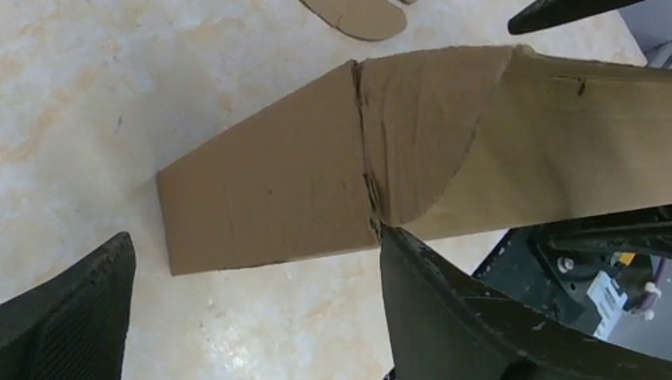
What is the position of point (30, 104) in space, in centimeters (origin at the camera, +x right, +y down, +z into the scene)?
(-16.6, -4.6, 30.0)

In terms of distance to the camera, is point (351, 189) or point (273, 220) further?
point (273, 220)

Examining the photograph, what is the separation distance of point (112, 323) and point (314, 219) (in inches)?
3.90

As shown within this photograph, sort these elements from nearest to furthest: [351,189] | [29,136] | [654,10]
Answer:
[351,189]
[29,136]
[654,10]

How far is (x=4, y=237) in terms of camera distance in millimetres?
279

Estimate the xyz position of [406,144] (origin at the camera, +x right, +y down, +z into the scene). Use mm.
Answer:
(20, -14, 177)

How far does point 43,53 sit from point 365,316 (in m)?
0.260

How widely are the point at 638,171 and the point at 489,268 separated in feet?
0.733

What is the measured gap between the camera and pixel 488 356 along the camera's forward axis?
0.277ft

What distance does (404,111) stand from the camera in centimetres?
17.6

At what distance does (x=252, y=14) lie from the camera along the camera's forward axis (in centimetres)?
40.1

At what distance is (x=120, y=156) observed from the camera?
325 mm

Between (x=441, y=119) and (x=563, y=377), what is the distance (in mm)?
111

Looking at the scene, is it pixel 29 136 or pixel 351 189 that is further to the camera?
pixel 29 136

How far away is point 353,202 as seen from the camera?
19.2 cm

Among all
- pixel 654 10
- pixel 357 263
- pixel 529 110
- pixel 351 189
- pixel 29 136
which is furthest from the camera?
pixel 654 10

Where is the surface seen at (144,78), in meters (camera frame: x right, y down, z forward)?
(-0.116, -0.067, 0.343)

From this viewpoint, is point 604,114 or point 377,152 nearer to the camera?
point 377,152

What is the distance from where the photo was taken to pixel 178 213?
31.1 centimetres

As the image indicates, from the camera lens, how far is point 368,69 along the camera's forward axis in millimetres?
184

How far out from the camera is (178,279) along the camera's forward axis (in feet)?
1.086

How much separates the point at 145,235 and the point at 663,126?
0.862 feet

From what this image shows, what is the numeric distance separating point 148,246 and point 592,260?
398mm
